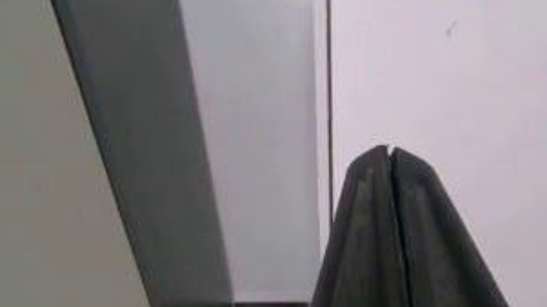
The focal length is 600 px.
The spot at column 53, row 113 is at a depth of 0.49 m.
The z-distance from the camera to the spot at column 140, row 235 is 0.58 m.
Judging by eye, the spot at column 298, row 99 is 0.77 m from the camera.
The spot at column 197, row 133 appears at a camera distance of 0.79 m.
Looking through the camera, the spot at column 515, row 100 is about 0.45 m away.
